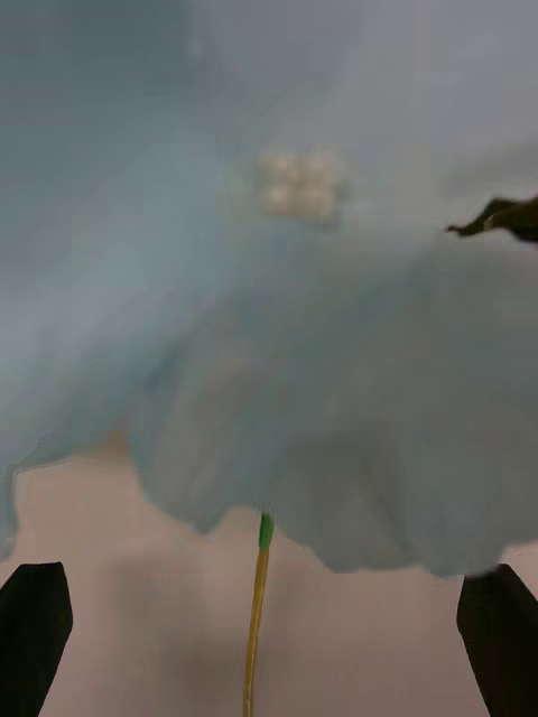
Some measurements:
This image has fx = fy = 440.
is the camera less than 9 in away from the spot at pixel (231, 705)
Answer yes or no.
Yes
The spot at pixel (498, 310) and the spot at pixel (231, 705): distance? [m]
0.153
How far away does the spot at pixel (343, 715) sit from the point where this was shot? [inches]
5.5
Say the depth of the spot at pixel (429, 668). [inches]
5.6
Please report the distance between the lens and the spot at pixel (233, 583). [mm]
138
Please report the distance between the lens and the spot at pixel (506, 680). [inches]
3.1
